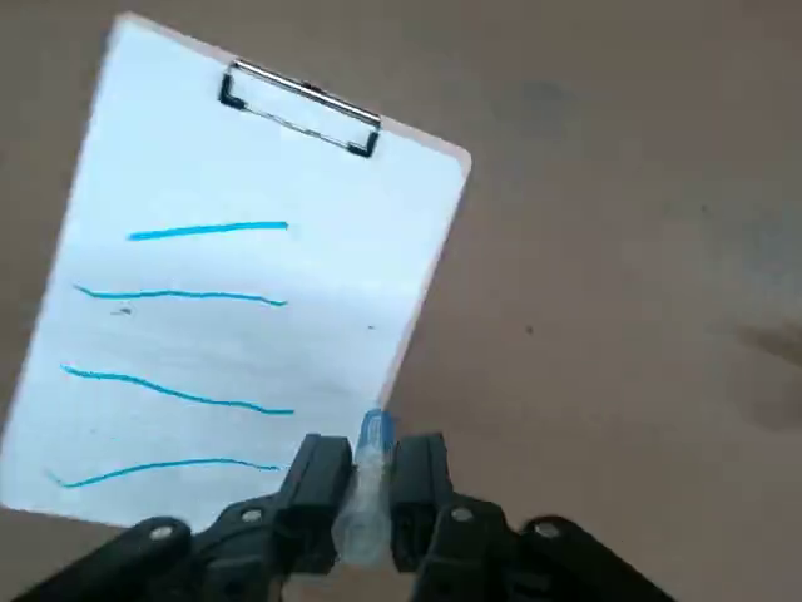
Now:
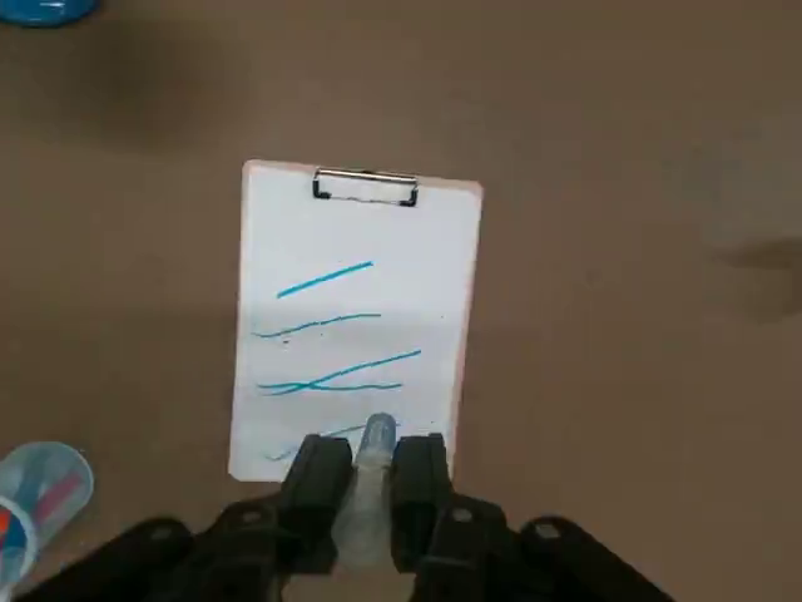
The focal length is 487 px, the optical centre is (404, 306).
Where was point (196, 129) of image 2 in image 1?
out of view
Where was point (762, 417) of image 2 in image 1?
[743, 538]
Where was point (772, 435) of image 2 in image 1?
[749, 563]
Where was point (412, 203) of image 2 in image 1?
[367, 152]
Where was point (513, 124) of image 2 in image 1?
[533, 79]
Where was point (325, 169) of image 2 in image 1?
[246, 63]
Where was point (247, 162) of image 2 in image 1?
[119, 15]
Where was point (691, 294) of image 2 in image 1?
[700, 367]
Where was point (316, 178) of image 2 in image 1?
[229, 72]
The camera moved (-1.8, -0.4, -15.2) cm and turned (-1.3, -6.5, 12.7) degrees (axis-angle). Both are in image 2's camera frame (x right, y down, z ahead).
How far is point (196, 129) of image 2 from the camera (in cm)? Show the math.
Match in image 1: out of view, so can't triangulate
Depth by eye ≈ 42.1 cm
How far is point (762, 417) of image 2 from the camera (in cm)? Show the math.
Match in image 1: (743, 538)
Lens distortion: small
Without the rotation = (743, 538) rotated by (1.3, 6.5, -12.7) degrees = (876, 453)
Parallax in x = 876 − 762 = 114 px
Pixels from centre = 876 − 404 = 472 px
Depth = (focal length × move right − pixels from centre × move ahead) ÷ parallax = (487 × (-1.8) − 472 × (-15.2)) ÷ 114 = (-876.6 − (-7174.4)) ÷ 114 = 6297.8 ÷ 114 = 55.2 cm
